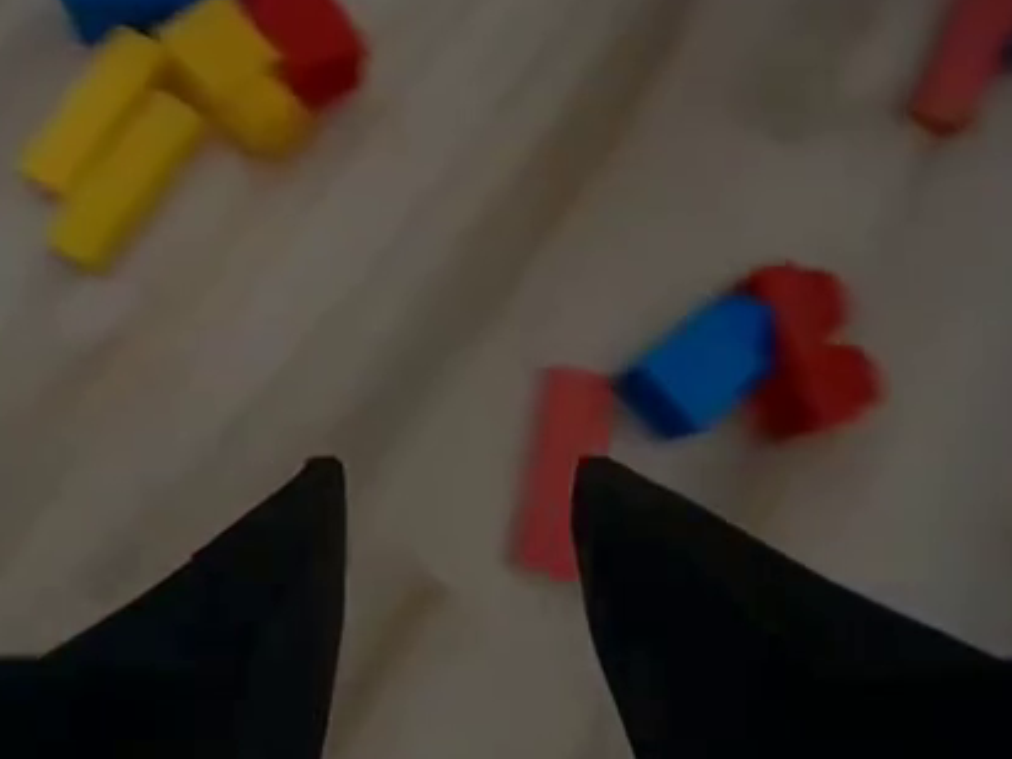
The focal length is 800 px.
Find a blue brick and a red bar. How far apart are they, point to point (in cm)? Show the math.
Blue brick: at (695, 365), depth ~ 28.4 cm
Red bar: at (555, 466), depth ~ 29.0 cm
Gap across the image ~ 6.1 cm
Depth gap = 29.0 - 28.4 = 0.6 cm
Total distance = sqrt(gap across the image**2 + depth gap**2) = sqrt(6.1**2 + 0.6**2) = 6.1 cm
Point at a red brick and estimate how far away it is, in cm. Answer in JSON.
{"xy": [816, 353], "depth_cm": 28.9}
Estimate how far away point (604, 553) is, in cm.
9.3
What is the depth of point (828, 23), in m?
0.37
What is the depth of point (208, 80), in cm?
30.2
